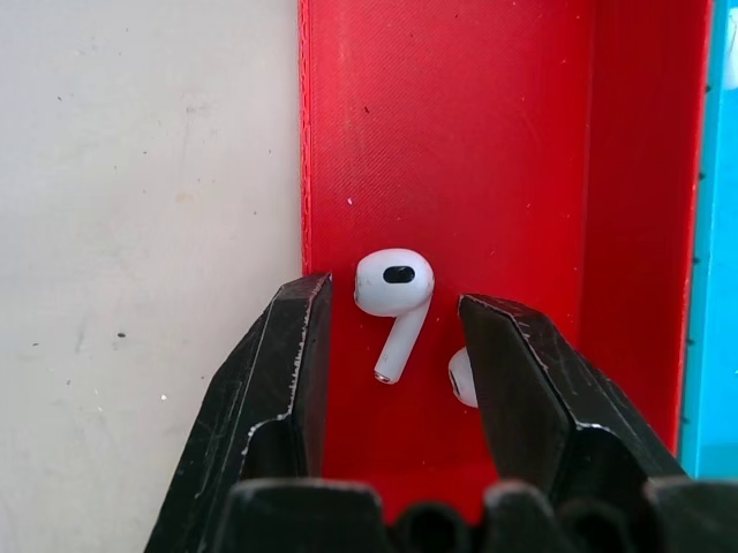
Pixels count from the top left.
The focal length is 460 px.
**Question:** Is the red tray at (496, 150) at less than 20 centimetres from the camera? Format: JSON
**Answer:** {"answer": true}

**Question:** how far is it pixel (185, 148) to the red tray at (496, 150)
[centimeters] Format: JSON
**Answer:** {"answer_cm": 7.3}

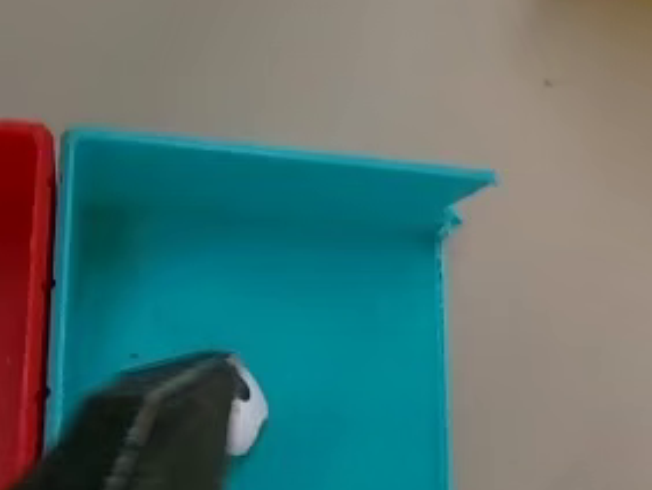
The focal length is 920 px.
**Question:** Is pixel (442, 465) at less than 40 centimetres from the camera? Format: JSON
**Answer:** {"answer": true}

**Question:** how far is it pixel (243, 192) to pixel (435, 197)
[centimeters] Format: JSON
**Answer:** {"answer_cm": 3.6}

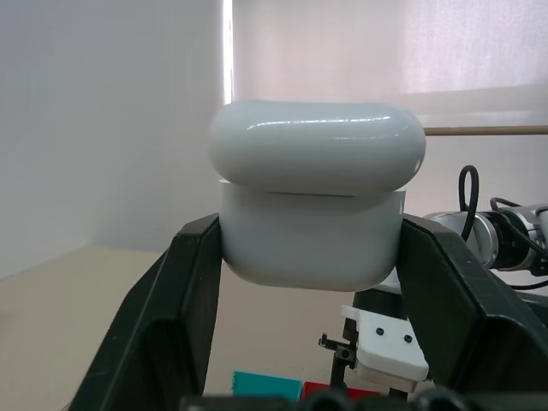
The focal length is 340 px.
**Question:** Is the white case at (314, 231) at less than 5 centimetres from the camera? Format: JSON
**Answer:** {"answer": false}

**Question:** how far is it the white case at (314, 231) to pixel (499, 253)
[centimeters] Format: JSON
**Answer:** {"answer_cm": 30.2}

